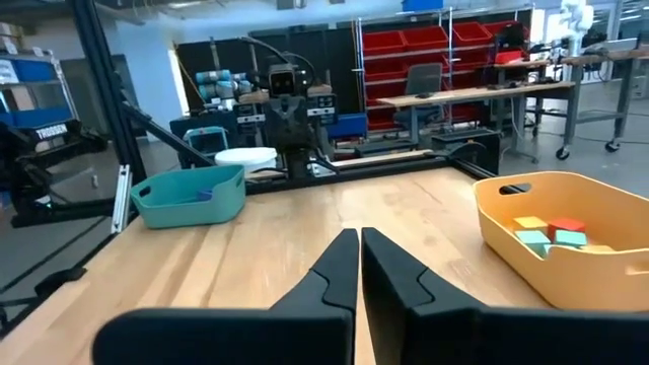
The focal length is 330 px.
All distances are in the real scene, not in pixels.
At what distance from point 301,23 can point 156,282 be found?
4.098m

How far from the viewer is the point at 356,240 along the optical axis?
93mm

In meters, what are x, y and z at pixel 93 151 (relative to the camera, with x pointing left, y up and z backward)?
(0.637, 0.091, -0.898)

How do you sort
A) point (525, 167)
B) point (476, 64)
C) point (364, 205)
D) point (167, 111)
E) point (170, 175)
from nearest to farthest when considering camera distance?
point (364, 205)
point (170, 175)
point (525, 167)
point (476, 64)
point (167, 111)

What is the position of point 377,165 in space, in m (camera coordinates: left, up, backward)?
(-0.130, 0.048, -0.830)

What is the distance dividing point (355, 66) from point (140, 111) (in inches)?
132.40

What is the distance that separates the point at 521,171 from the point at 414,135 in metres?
0.996

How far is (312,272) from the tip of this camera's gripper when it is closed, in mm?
38

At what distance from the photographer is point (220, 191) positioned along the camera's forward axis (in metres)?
0.596

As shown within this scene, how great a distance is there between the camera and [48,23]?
3825mm

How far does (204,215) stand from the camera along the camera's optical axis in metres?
0.608

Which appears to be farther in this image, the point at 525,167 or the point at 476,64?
the point at 476,64

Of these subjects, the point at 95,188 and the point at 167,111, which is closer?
the point at 95,188

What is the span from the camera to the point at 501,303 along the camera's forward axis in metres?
0.341

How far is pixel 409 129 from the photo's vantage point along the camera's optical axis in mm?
3339

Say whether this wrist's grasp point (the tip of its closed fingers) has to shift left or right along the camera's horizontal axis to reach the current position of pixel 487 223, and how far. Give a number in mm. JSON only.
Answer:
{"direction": "right", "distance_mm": 196}

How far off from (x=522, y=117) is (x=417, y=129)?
110.0cm

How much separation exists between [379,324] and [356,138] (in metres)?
3.467

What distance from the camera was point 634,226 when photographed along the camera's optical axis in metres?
0.359

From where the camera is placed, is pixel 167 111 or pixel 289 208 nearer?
pixel 289 208

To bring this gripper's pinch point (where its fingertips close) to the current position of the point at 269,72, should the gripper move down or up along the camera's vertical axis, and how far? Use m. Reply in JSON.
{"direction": "up", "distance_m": 0.213}

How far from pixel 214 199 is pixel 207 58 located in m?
3.551

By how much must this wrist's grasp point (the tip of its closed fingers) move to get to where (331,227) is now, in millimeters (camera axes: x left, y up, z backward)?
(2, -53, -444)

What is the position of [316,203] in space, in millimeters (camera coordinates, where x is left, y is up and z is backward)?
(18, -37, -665)

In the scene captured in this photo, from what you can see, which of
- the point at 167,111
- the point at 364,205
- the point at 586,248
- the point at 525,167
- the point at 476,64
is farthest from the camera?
the point at 167,111

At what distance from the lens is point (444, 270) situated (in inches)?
16.04

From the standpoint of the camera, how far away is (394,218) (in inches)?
22.02
